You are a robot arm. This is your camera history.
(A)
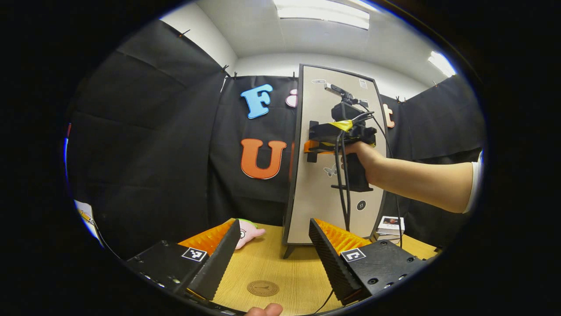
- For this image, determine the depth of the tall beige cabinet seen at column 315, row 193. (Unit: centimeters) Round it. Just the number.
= 43
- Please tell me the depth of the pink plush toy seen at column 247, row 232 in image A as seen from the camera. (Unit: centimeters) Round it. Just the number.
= 53
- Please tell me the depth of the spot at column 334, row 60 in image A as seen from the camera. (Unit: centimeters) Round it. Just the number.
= 133
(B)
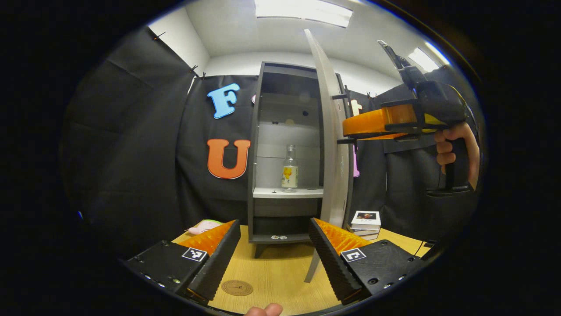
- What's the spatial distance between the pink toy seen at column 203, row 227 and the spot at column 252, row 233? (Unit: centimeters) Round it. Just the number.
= 27
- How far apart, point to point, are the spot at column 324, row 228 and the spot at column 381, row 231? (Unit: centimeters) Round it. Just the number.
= 81
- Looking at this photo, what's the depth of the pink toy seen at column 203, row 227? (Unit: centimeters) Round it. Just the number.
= 50
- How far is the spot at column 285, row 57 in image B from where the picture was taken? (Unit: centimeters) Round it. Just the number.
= 142
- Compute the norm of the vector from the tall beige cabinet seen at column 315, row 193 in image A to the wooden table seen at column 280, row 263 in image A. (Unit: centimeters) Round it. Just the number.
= 35
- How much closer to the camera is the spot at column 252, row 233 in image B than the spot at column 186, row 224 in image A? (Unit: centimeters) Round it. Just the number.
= 29
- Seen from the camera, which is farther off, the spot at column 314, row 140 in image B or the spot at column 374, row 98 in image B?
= spot at column 374, row 98 in image B
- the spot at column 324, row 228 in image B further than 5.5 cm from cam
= Yes
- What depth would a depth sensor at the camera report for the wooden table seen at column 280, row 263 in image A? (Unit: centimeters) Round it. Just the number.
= 40
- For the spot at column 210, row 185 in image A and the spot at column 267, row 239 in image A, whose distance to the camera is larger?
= spot at column 210, row 185 in image A
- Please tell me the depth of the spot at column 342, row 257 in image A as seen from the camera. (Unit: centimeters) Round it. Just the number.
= 7
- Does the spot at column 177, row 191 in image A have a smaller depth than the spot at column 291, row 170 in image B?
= No
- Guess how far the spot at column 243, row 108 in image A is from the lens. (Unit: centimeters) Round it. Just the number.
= 99
